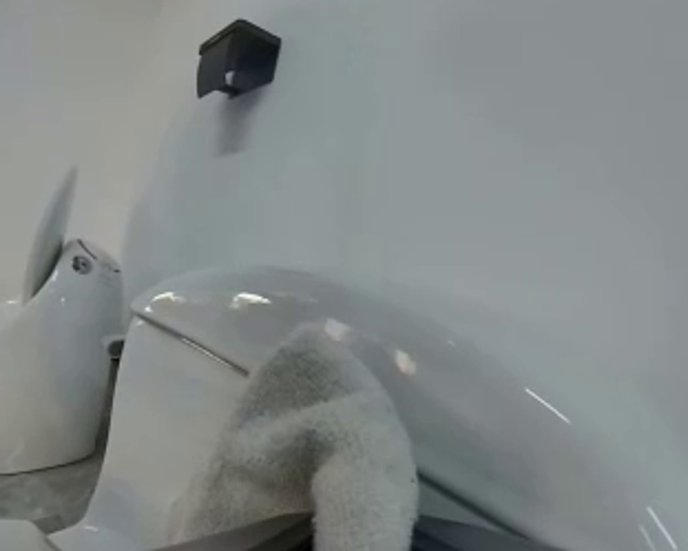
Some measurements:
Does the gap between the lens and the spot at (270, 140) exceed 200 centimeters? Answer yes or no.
no
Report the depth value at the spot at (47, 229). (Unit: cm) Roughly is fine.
about 74 centimeters
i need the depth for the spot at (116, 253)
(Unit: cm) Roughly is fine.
about 151 centimeters
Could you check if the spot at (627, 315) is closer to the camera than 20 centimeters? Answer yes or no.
no
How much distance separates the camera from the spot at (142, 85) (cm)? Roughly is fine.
about 143 centimeters
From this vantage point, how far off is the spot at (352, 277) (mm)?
about 535 millimeters
